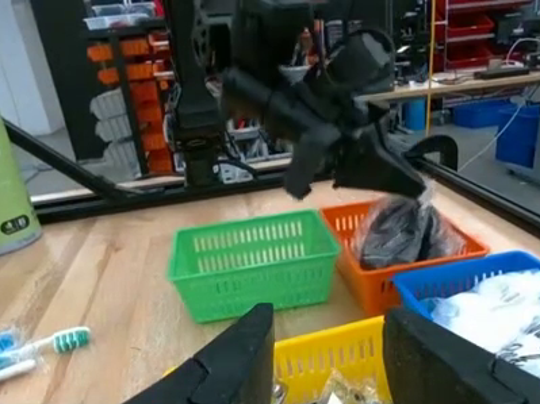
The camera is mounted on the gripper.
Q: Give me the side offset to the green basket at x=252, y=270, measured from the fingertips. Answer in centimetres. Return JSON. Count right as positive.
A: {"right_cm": -3.7}
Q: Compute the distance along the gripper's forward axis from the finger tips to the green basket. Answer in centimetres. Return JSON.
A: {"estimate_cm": 25.2}
